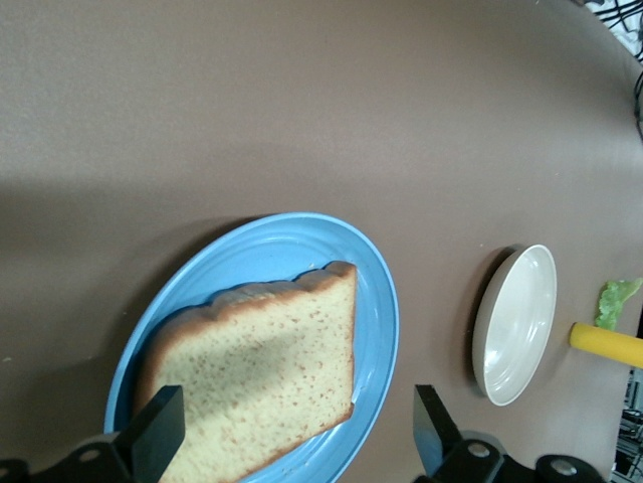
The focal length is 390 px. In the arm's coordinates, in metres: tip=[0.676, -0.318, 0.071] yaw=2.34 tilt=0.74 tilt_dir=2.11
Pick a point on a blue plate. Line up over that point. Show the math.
Blue plate: at (291, 247)
Spot straight below the gripper: (234, 346)
Error right in the image ≈ 0.051 m
Error up in the image ≈ 0.043 m
Image right, in the arm's axes = (cos(yaw), sin(yaw)) = (cos(2.34), sin(2.34)) = (-0.696, 0.718)
Image up, in the arm's axes = (-sin(yaw), cos(yaw)) = (-0.718, -0.696)
Move = error right * image right + error up * image up = 0.051 * (-0.696, 0.718) + 0.043 * (-0.718, -0.696) = (-0.066, 0.007) m
New position = tip + move = (0.676, -0.318) + (-0.066, 0.007) = (0.610, -0.311) m
Length of the move = sqrt((-0.066)^2 + 0.007^2) = 0.066 m
Lined up to begin with (within 0.02 m)? 0.066 >= 0.02, so no
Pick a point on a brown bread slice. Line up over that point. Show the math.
Brown bread slice: at (261, 373)
Spot straight below the gripper: (234, 346)
Error right in the image ≈ 0.015 m
Error up in the image ≈ -0.022 m
Image right, in the arm's axes = (cos(yaw), sin(yaw)) = (cos(2.34), sin(2.34)) = (-0.696, 0.718)
Image up, in the arm's axes = (-sin(yaw), cos(yaw)) = (-0.718, -0.696)
Move = error right * image right + error up * image up = 0.015 * (-0.696, 0.718) + (-0.022) * (-0.718, -0.696) = (0.005, 0.026) m
New position = tip + move = (0.676, -0.318) + (0.005, 0.026) = (0.681, -0.292) m
Length of the move = sqrt(0.005^2 + 0.026^2) = 0.026 m
Lined up to begin with (within 0.02 m)? 0.026 >= 0.02, so no
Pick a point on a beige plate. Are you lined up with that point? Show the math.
Beige plate: at (515, 325)
Spot straight below the gripper: (234, 346)
Error right in the image ≈ 0.409 m
Error up in the image ≈ -0.126 m (measured parallel to the ground, though from here the point appears above the landing spot)
Image right, in the arm's axes = (cos(yaw), sin(yaw)) = (cos(2.34), sin(2.34)) = (-0.696, 0.718)
Image up, in the arm's axes = (-sin(yaw), cos(yaw)) = (-0.718, -0.696)
Move = error right * image right + error up * image up = 0.409 * (-0.696, 0.718) + (-0.126) * (-0.718, -0.696) = (-0.194, 0.381) m
New position = tip + move = (0.676, -0.318) + (-0.194, 0.381) = (0.482, 0.063) m
Length of the move = sqrt((-0.194)^2 + 0.381^2) = 0.428 m
Lined up (within 0.02 m)? 0.428 >= 0.02, so no
